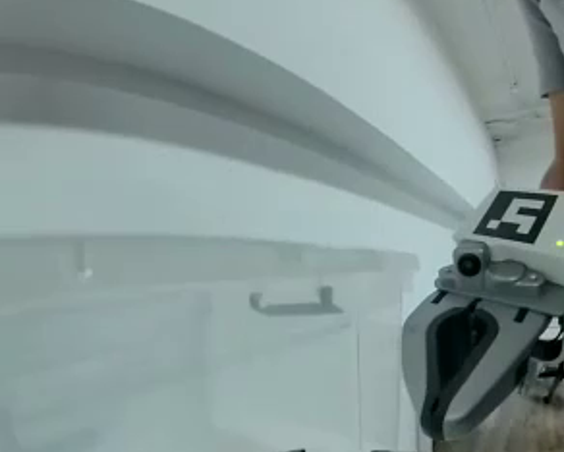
Q1. At what distance from the camera does the spot at pixel x=553, y=387 appear? No need to be exact. Answer in a sentence.
A1. The camera is 1.25 m from the spot at pixel x=553, y=387.

Q2. what depth is the spot at pixel x=327, y=205 at
No need to be exact. Answer in a sentence.
A2. The spot at pixel x=327, y=205 sits about 0.86 m away.

Q3. What's the camera depth reading for the spot at pixel x=209, y=87? No need to be exact. Tell me briefly.
A3. Somewhere near 0.65 m.

Q4. So how far is the spot at pixel x=441, y=420 from the spot at pixel x=454, y=340? No need to be exact. Answer in a sentence.
A4. I get 0.08 m.

Q5. What's the depth to the spot at pixel x=174, y=157? No need to be exact. Tell me briefly.
A5. 0.58 m from the camera.

Q6. what depth is the spot at pixel x=441, y=420 at
No need to be exact. Tell me briefly.
A6. Roughly 0.11 m.

